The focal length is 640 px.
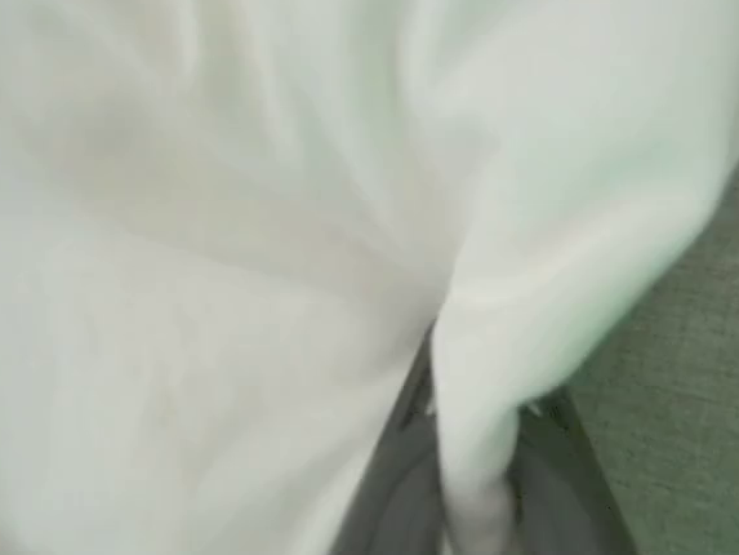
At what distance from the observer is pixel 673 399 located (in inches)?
3.29

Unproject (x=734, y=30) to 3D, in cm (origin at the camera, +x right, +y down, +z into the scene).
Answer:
(4.7, -3.2, 7.5)

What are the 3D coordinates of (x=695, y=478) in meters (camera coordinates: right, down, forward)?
(0.045, 0.028, 0.083)

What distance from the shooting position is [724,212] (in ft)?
0.261

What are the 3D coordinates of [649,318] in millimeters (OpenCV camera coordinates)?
(38, 6, 84)

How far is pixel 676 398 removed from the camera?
0.083m

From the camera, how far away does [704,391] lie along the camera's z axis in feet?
0.269

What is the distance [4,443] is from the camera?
0.442 feet

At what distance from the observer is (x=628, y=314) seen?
0.276 feet

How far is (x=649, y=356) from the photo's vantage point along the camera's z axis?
0.084 meters

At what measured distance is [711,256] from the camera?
0.080 m

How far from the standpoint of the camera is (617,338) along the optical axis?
0.085 m
